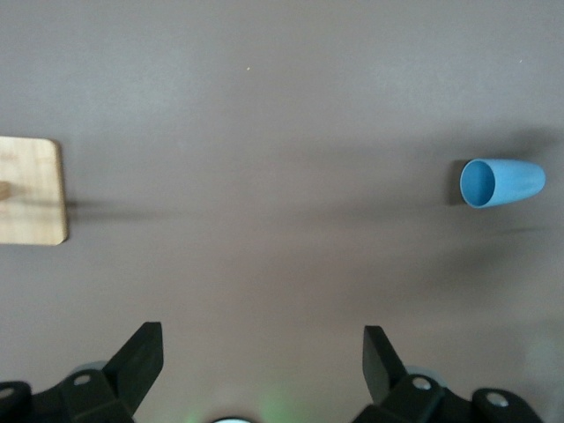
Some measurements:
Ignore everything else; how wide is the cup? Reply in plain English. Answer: Approximately 69 millimeters.
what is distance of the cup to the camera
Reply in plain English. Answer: 564 millimeters.
